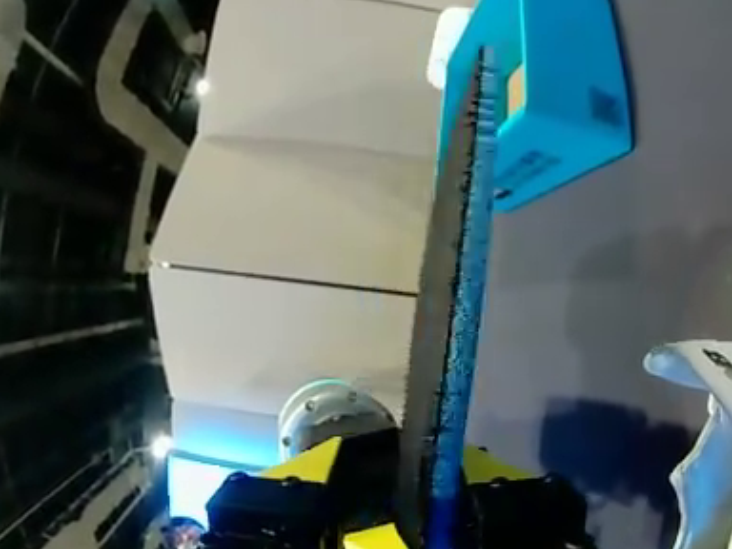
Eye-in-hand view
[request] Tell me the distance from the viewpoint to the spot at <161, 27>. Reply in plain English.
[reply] Roughly 4.70 m.
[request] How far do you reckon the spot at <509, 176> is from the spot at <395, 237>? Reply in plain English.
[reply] Just about 1.22 m.
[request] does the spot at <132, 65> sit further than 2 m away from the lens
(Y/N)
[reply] Y
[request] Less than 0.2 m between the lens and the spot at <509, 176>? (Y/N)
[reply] N
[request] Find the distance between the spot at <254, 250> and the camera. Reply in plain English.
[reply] Somewhere near 1.64 m.
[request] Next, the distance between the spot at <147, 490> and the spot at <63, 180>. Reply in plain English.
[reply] Around 5.23 m, point to point.
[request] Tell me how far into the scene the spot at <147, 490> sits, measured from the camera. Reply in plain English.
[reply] Roughly 5.57 m from the viewpoint.
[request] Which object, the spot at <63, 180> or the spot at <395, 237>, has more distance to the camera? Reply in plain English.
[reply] It's the spot at <63, 180>.
